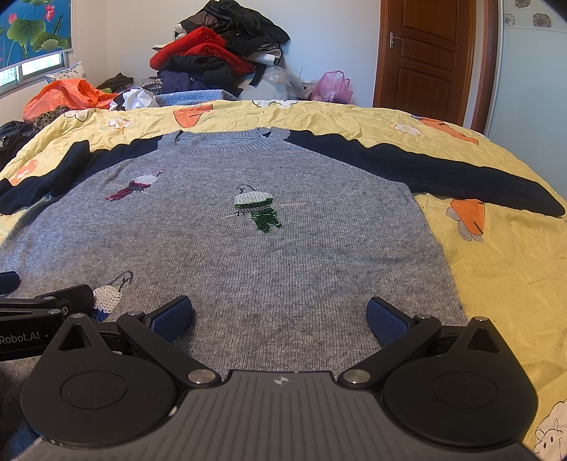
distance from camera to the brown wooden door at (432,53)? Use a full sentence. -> The brown wooden door at (432,53) has a depth from the camera of 1501 mm.
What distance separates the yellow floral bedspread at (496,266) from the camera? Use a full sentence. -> The yellow floral bedspread at (496,266) sits 160 mm from the camera.
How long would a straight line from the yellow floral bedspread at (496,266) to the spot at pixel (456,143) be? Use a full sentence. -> The real-world distance between the yellow floral bedspread at (496,266) and the spot at pixel (456,143) is approximately 362 mm.
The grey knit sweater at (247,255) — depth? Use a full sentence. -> The camera sees the grey knit sweater at (247,255) at a depth of 173 mm.
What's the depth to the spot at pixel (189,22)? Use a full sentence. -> The distance from the camera to the spot at pixel (189,22) comes out to 1289 mm.
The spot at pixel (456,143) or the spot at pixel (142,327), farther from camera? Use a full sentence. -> Of the spot at pixel (456,143) and the spot at pixel (142,327), the one with the larger depth is the spot at pixel (456,143).
